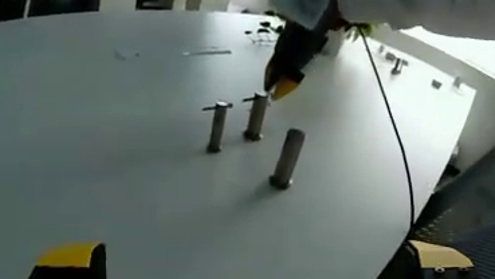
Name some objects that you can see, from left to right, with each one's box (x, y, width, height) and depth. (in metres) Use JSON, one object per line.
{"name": "metal cylinder", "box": [204, 101, 28, 52], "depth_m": 0.310}
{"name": "metal cylinder", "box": [243, 91, 25, 50], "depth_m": 0.374}
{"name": "metal cylinder", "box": [270, 129, 35, 60], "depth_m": 0.299}

